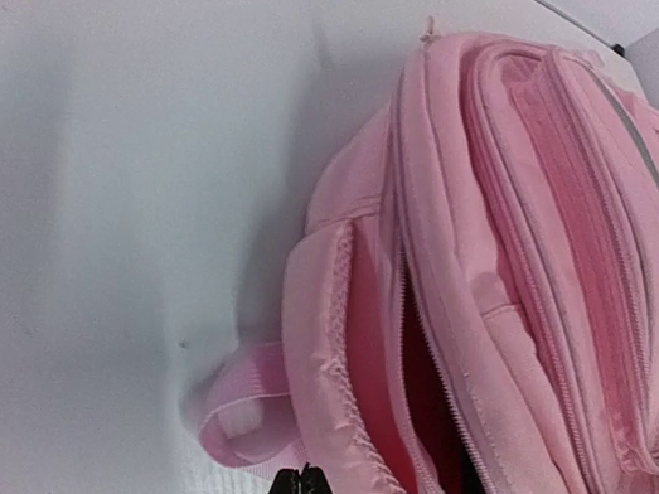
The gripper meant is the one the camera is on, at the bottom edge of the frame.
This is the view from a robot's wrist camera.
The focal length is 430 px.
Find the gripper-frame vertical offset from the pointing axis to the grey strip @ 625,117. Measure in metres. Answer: 0.082 metres up
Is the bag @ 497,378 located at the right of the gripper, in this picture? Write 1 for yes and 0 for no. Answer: 1
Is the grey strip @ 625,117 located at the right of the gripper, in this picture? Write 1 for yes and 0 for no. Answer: 1
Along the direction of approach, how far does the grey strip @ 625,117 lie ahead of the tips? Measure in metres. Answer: 0.121 metres
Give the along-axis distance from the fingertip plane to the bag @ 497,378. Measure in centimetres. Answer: 4.1 centimetres
